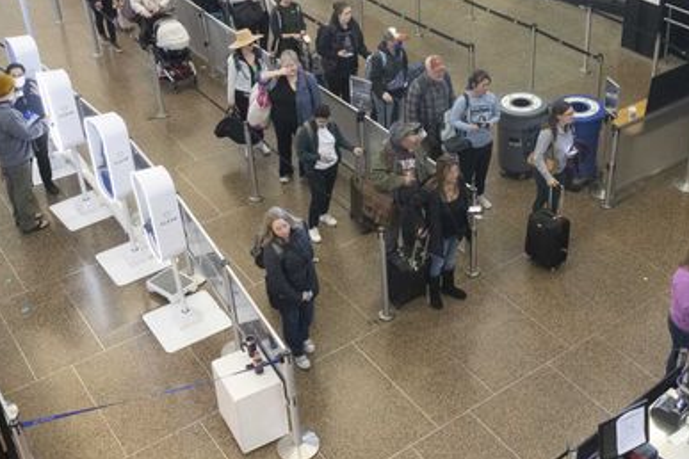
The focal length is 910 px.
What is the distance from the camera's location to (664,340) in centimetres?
754

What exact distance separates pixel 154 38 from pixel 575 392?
7.10m

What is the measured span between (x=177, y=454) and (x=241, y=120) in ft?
13.6

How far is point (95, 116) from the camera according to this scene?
8.93 metres

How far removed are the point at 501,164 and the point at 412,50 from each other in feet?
11.6

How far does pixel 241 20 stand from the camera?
37.1ft

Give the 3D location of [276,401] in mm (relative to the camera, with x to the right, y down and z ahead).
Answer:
(-472, 1222, 6703)

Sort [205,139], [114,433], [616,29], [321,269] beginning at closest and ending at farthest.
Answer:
[114,433] < [321,269] < [205,139] < [616,29]

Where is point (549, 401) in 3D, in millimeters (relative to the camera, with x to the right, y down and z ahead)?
(1598, 1334, 7063)

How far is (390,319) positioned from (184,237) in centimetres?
191

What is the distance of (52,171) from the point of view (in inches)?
396

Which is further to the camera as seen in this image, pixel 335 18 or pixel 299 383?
pixel 335 18

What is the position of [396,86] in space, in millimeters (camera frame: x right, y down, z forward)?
(562, -1558, 9759)

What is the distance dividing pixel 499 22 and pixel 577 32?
4.04 ft

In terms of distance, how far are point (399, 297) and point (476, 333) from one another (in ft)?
2.45

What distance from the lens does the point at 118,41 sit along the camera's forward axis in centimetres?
1321

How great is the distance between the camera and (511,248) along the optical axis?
8814 mm

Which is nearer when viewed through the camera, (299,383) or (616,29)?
(299,383)

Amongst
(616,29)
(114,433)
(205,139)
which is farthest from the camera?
(616,29)

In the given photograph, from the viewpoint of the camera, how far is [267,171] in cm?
1018

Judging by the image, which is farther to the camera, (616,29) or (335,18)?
(616,29)

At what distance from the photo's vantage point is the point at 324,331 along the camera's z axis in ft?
26.0

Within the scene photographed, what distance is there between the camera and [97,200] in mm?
9576
